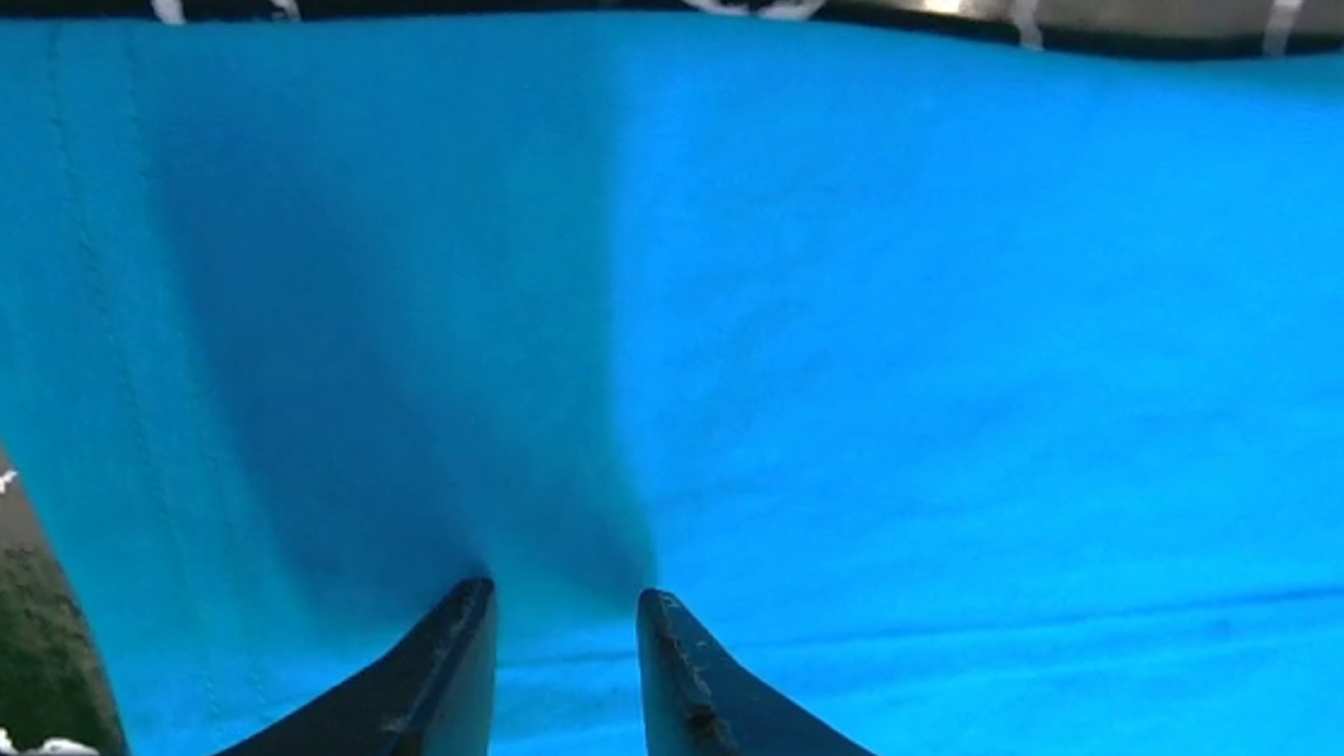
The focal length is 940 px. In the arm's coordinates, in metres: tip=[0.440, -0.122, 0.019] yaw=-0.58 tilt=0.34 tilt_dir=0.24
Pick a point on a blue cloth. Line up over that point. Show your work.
Blue cloth: pixel (918, 352)
Spot straight below the gripper: (555, 577)
Error right in the image ≈ 0.055 m
Error up in the image ≈ 0.038 m
Image right, in the arm's axes = (cos(yaw), sin(yaw)) = (cos(-0.58), sin(-0.58)) = (0.836, -0.548)
Image up, in the arm's axes = (-sin(yaw), cos(yaw)) = (0.548, 0.836)
Move = error right * image right + error up * image up = 0.055 * (0.836, -0.548) + 0.038 * (0.548, 0.836) = (0.067, 0.002) m
Goal = tip + move = (0.440, -0.122) + (0.067, 0.002) = (0.507, -0.120) m
Distance to move = sqrt(0.067^2 + 0.002^2) = 0.067 m
Lined up already (within 0.02 m)? 0.067 >= 0.02, so no
